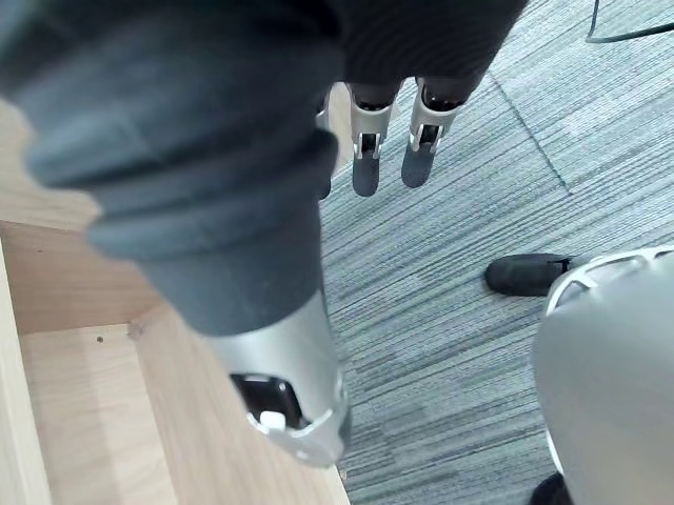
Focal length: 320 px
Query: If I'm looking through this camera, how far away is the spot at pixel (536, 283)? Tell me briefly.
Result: About 50.5 centimetres from the camera.
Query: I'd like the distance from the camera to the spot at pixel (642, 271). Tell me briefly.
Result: It's roughly 12.9 centimetres from the lens.
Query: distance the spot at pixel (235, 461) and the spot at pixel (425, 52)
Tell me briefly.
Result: About 75.9 centimetres.
